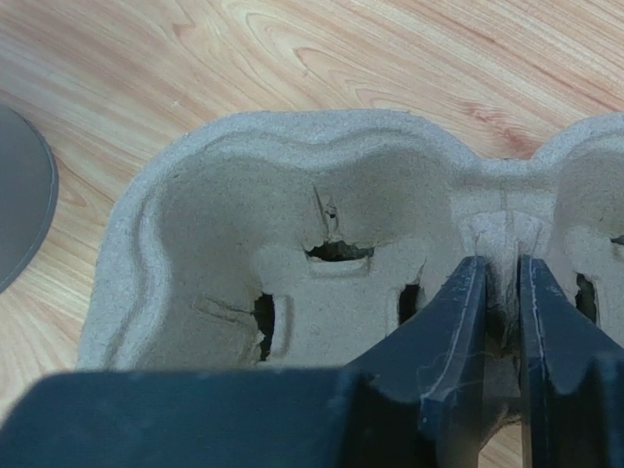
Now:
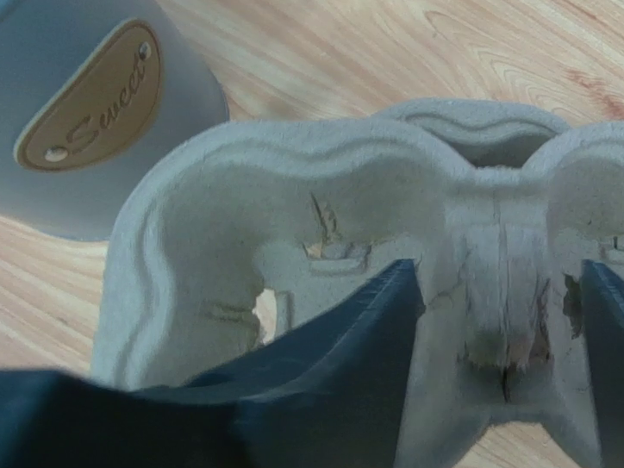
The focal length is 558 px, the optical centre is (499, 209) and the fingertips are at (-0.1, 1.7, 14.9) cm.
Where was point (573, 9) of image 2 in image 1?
[468, 34]
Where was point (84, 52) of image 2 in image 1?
out of view
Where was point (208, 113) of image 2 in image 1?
[31, 181]
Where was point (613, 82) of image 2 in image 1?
[515, 113]
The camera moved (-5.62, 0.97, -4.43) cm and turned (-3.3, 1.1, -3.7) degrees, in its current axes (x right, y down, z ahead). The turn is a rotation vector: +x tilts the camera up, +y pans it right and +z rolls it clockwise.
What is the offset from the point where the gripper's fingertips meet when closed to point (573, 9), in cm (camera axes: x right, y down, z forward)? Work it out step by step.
Match in image 1: (468, 34)
Lens distortion: small
Corrected for the turn = (468, 34) rotated by (3.3, -1.1, 3.7) degrees = (469, -4)
Disparity in x = 469 − 573 = -104 px
Pixels from centre = 469 − 499 = -30 px
Depth = (focal length × move right − pixels from centre × move ahead) ÷ disparity = (558 × (-5.62) − (-30) × (-4.43)) ÷ (-104) = (-3135.96 − 132.9) ÷ (-104) = -3268.86 ÷ (-104) = 31.4 cm
Right of the camera = (x − centre x) × depth ÷ focal length = (573 − 499) × 31.4 ÷ 558 = 4.2 cm
Down from the camera = (y − centre y) × depth ÷ focal length = (9 − 209) × 31.4 ÷ 558 = -11.3 cm
Offset = (right, down, depth) − fingertips = (4.2, -11.3, 31.4) − (-0.1, 1.7, 14.9) = (4.3, -13.0, 16.5) cm
If I closed now, would that point be between the fingertips? no
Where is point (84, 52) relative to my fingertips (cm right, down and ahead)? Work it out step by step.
Match in image 1: out of view, so can't triangulate
Estimated depth ≈ 16.0 cm
Right of the camera ≈ -12.1 cm
Down from the camera ≈ -4.6 cm
Offset = (right, down, depth) − fingertips = (-12.1, -4.6, 16.0) − (-0.1, 1.7, 14.9) = (-12.0, -6.3, 1.1) cm
If I closed now, would that point be between the fingertips? no
